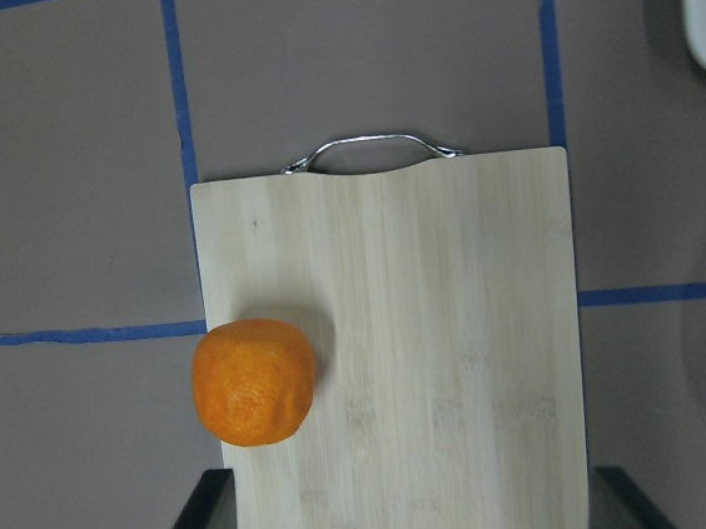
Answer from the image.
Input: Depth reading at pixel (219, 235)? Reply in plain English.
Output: That's 39.4 cm.
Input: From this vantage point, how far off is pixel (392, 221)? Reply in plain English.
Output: Maybe 37.1 cm.
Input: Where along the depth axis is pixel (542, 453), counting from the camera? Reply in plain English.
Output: Approximately 36.7 cm.
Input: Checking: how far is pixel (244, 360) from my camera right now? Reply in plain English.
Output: I'd say 32.5 cm.
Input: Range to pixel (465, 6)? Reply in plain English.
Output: Estimated at 35.8 cm.
